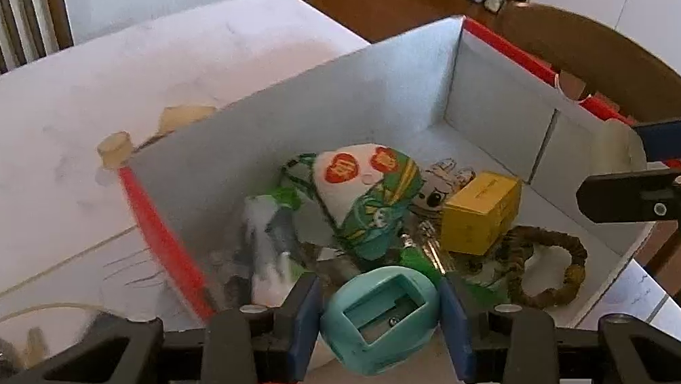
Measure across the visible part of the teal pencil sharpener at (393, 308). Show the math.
Real span ≈ 3.4 cm
Edge pixels: (332, 350), (431, 283)
Apparent span = √((431 - 332)² + (350 - 283)²) = 120 px
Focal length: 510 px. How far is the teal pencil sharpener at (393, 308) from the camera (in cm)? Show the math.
Depth = focal length · real span / apparent span = 510 · 3.4 / 120 = 14.4 cm
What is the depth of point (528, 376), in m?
0.08
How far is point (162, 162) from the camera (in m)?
0.26
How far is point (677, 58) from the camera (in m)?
1.61
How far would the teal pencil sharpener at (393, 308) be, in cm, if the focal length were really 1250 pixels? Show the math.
Depth = focal length · real span / apparent span = 1250 · 3.4 / 120 = 35.4 cm
